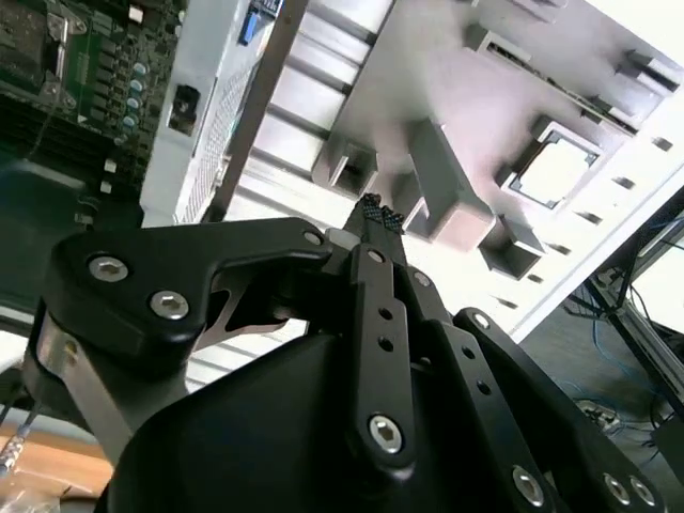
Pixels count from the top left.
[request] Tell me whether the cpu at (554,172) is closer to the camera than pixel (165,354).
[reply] No.
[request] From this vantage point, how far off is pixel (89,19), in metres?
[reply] 0.281 metres, roughly.
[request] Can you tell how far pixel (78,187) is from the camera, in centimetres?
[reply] About 34.3 centimetres from the camera.
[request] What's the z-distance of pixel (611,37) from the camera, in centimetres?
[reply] It's about 29.7 centimetres away.
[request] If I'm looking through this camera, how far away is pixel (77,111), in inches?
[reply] It's about 12.4 inches away.
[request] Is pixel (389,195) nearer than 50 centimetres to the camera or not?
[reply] Yes.
